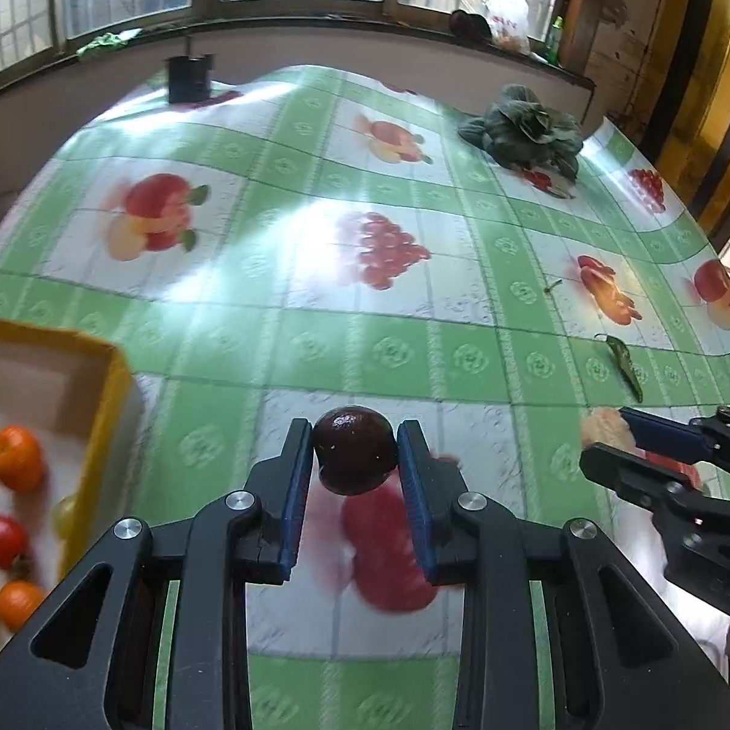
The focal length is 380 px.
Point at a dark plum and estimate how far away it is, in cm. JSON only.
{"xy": [355, 458], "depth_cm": 11.0}
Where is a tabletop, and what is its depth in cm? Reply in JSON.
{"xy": [297, 237], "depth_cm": 28.0}
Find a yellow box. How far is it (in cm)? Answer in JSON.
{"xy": [111, 383], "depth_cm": 14.6}
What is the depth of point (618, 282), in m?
0.302
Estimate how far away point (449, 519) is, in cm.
7.5
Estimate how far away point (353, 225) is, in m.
0.296
